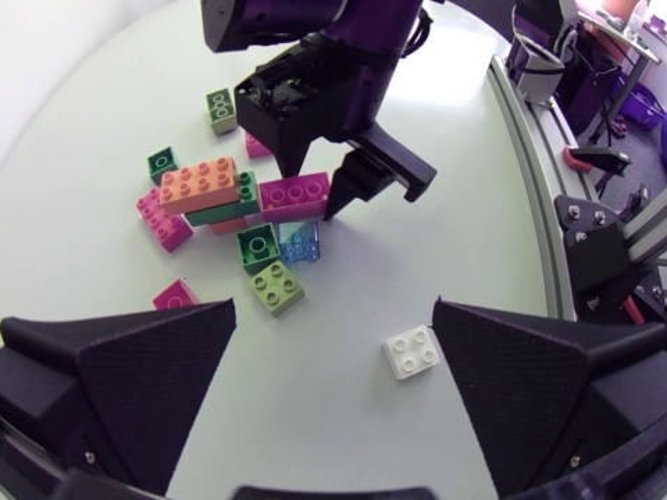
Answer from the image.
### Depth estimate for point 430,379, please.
222mm.

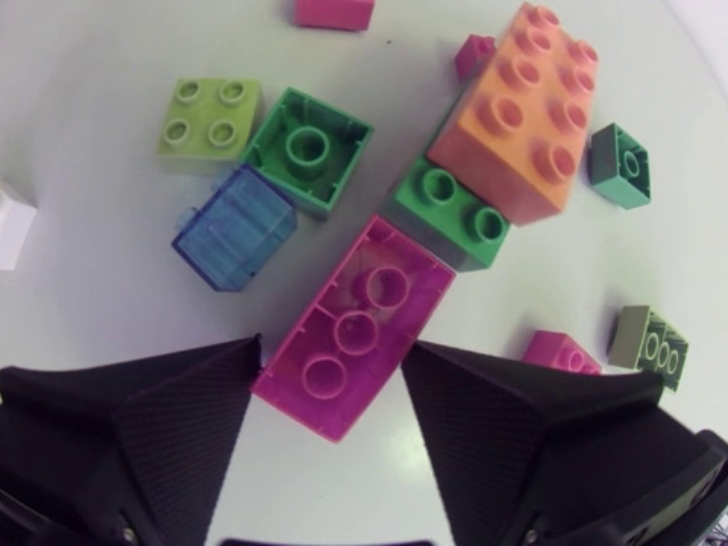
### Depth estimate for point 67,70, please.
101mm.

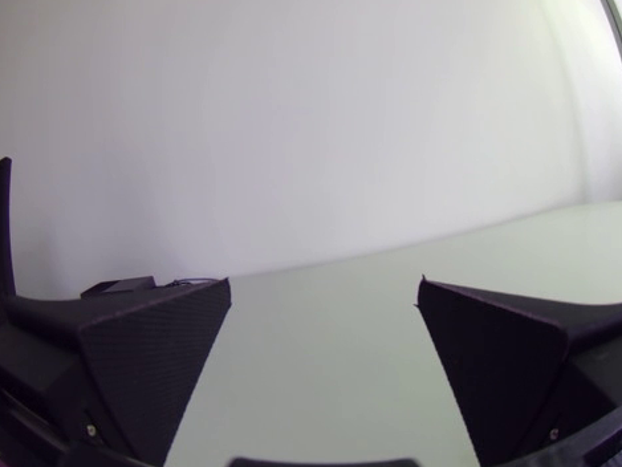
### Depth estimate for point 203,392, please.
353mm.

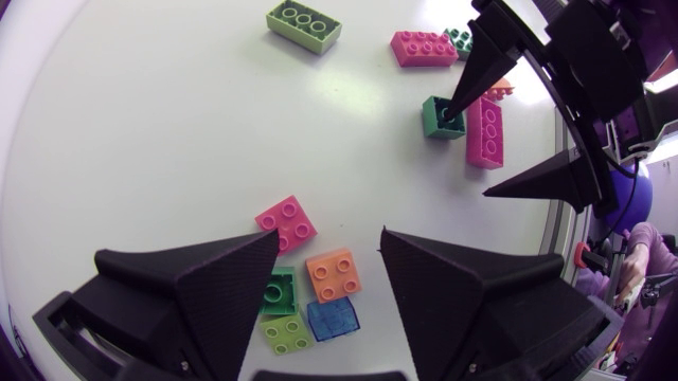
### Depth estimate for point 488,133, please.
181mm.

